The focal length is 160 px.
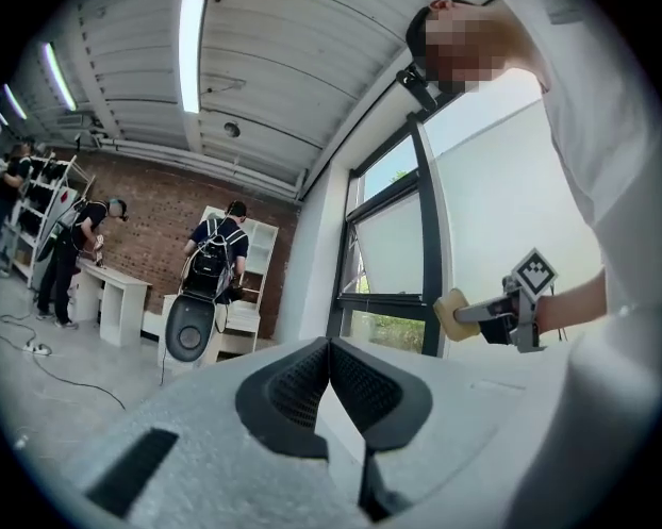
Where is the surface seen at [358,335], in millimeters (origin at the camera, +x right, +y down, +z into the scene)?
(225, 588, 1257)

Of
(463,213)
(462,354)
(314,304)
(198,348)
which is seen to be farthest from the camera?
(314,304)

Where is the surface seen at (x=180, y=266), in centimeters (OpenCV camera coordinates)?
(-203.6, 4.2, 168.8)

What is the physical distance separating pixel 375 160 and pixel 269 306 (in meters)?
2.326

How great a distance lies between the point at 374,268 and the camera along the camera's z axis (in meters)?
1.388

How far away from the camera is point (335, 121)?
4.803 ft

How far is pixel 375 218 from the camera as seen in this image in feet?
4.638

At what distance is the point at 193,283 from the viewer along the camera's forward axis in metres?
0.966

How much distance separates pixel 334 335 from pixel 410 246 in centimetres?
95.5

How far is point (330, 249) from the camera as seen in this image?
1.501 meters

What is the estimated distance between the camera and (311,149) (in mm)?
1903

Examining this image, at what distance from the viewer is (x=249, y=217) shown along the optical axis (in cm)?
225.0

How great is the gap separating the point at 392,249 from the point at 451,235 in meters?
0.513

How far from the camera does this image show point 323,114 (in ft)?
4.540

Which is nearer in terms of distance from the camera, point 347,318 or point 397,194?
point 397,194

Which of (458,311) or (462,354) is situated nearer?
(458,311)

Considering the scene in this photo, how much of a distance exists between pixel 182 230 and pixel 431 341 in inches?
113.63

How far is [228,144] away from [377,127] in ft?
6.941

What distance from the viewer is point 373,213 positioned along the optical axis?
1.381m

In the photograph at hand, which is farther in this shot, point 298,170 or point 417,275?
point 298,170

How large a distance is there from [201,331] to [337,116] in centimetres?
238.6

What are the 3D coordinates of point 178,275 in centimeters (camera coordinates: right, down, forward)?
(-205.2, 15.8, 166.2)

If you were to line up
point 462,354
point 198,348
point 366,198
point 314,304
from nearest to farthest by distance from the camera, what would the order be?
point 462,354 → point 198,348 → point 314,304 → point 366,198
